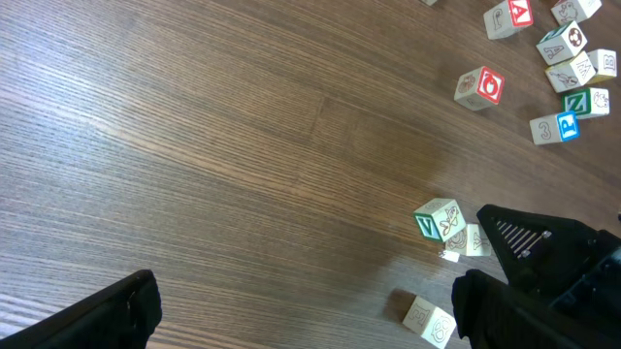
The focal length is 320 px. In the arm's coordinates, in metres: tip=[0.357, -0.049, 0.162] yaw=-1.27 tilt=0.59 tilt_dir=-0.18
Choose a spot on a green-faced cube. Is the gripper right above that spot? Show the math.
Green-faced cube: at (587, 101)
Where the gripper would land: (246, 227)
Gap right in the picture ≈ 0.376 m
Gap up in the picture ≈ 0.136 m
Picture right, in the arm's axes = (cos(yaw), sin(yaw)) = (cos(-1.27), sin(-1.27)) = (0.296, -0.955)
Picture up, in the arm's axes = (-sin(yaw), cos(yaw)) = (0.955, 0.296)
Move = gap right · picture right + gap up · picture up = 0.376 · (0.296, -0.955) + 0.136 · (0.955, 0.296) = (0.241, -0.319) m
Target = tip + move = (0.357, -0.049) + (0.241, -0.319) = (0.598, -0.368) m
Distance to move = √(0.241² + (-0.319)²) = 0.400 m
Lined up (within 0.02 m)? 0.400 ≥ 0.02, so no
